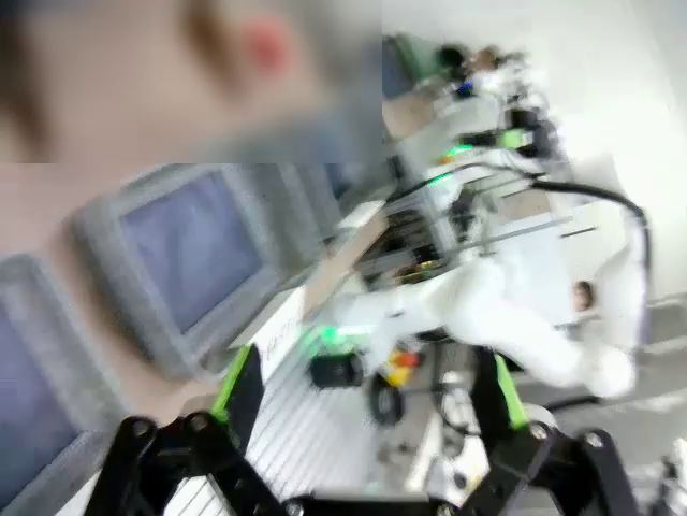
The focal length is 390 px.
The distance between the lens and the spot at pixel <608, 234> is 2786 mm.
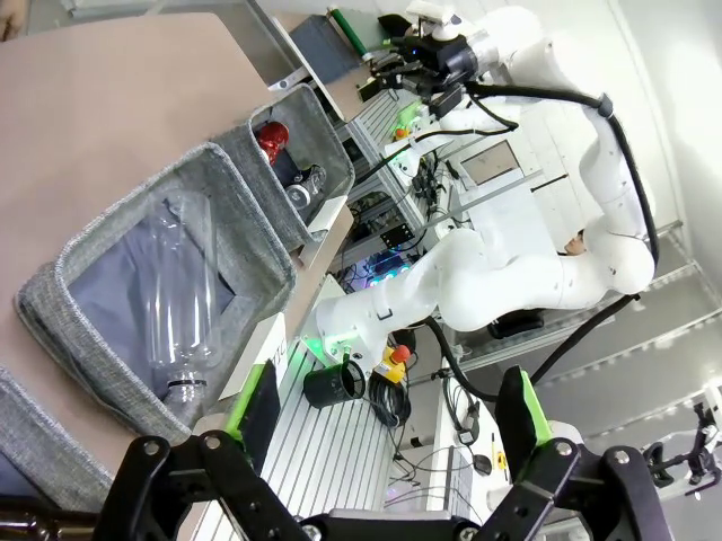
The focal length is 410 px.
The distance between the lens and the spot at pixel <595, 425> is 2528 mm.
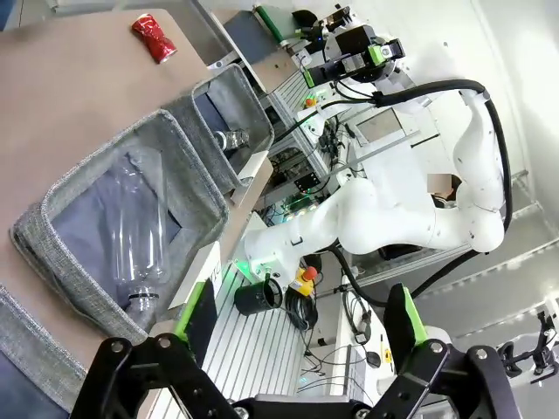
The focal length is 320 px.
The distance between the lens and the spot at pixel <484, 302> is 2540 mm.
